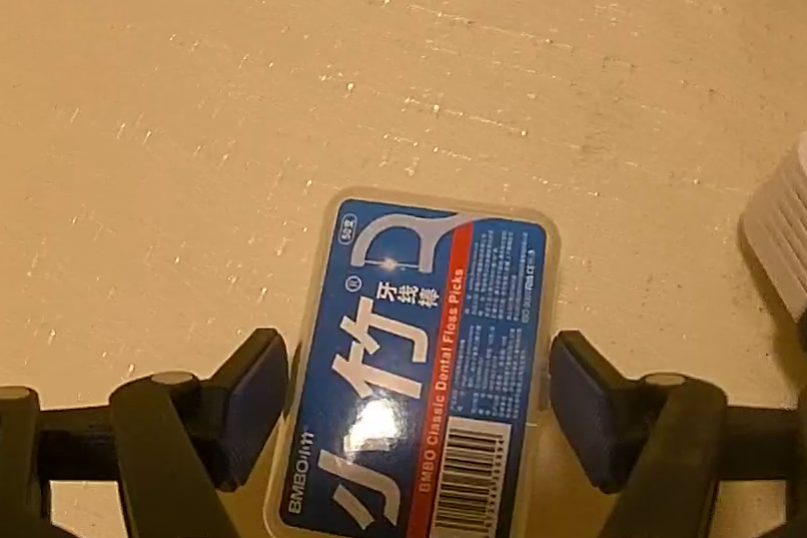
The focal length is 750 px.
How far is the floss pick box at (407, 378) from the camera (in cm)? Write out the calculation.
Physical size ≈ 4.8 cm
Endpoints: (298, 364), (540, 397)
Size in pixels = √((540 − 298)² + (397 − 364)²) = 244 px
Distance from the camera = focal length × physical size / size in pixels = 750 × 4.8 / 244 = 14.8 cm
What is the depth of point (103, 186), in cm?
20.7
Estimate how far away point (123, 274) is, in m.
0.196
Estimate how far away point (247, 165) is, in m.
0.210
